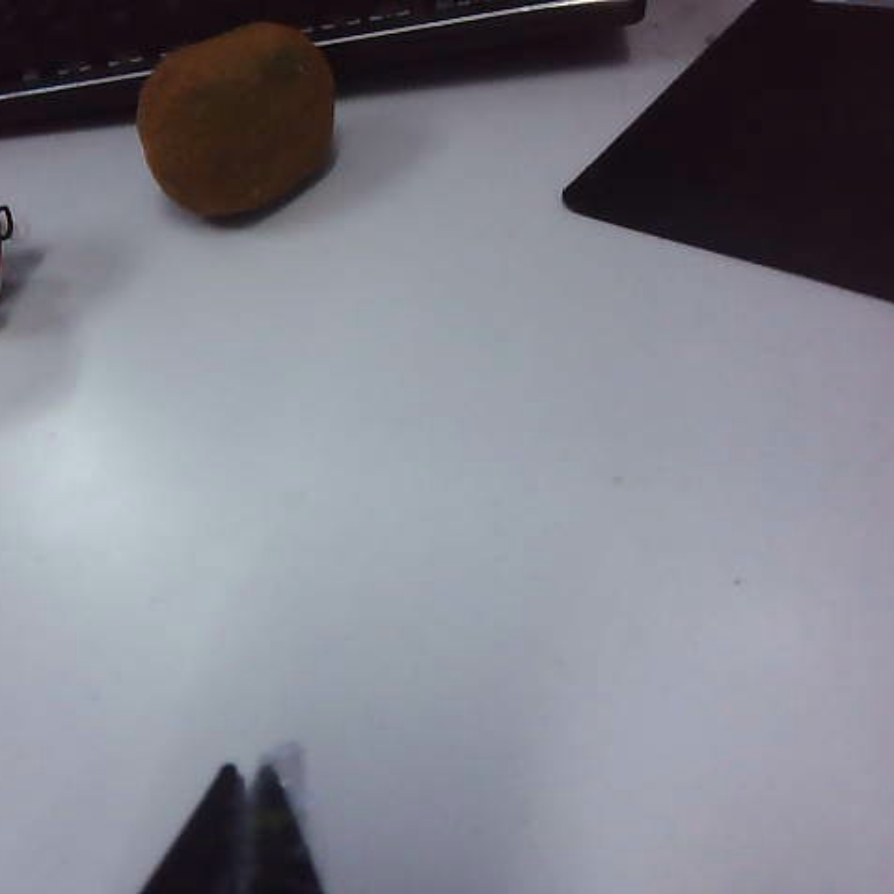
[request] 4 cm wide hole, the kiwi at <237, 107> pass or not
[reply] No.
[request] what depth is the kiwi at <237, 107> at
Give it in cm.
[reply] 27.5 cm.
